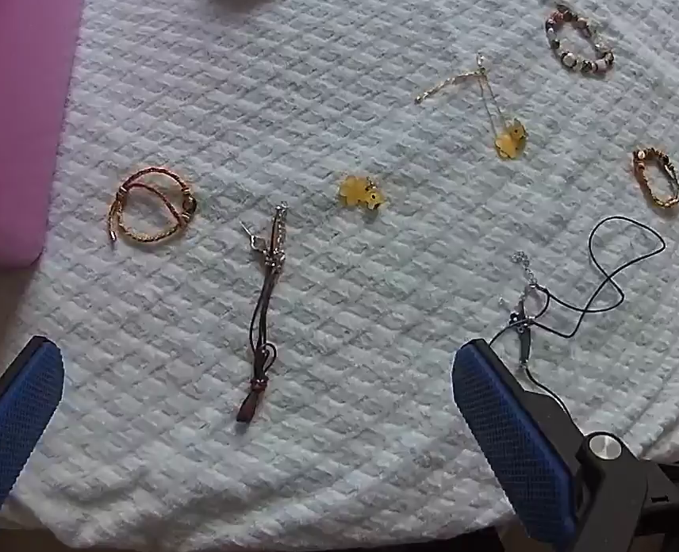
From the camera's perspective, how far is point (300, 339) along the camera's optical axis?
1.038 feet

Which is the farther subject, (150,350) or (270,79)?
(270,79)

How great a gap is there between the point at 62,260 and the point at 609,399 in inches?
16.64

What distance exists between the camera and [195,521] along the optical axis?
0.963 feet

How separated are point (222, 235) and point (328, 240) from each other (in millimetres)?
72

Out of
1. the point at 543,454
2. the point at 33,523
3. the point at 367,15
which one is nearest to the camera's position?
the point at 543,454

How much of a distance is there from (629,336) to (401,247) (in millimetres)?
204

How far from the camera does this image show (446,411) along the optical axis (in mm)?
314

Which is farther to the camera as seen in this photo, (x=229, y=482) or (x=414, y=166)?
(x=414, y=166)

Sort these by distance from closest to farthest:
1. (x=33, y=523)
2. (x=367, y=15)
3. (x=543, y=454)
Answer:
(x=543, y=454)
(x=33, y=523)
(x=367, y=15)

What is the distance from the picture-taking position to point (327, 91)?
344mm

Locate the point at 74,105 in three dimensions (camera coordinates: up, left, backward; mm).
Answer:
(131, 207, -324)

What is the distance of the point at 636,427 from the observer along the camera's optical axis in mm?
327

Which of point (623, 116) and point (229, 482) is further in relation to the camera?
point (623, 116)

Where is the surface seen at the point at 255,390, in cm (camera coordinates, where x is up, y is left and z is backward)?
(-7.4, 5.1, -30.2)

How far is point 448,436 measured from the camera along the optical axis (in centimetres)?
31.1

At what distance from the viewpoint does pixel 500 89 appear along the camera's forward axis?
13.99 inches

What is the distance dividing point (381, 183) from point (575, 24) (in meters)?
0.258

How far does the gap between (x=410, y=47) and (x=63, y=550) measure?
1140mm

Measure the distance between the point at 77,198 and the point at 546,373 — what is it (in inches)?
14.32

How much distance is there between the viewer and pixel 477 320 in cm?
32.8

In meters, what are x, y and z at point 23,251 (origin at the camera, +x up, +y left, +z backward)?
(0.011, 0.211, -0.278)

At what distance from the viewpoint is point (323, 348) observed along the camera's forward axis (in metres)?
0.316
